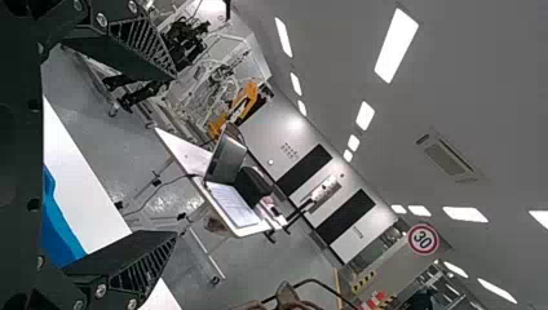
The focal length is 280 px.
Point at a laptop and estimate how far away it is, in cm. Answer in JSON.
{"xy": [230, 151], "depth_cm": 131.8}
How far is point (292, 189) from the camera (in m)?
8.801
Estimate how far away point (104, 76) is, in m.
3.206
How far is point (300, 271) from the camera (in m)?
4.612
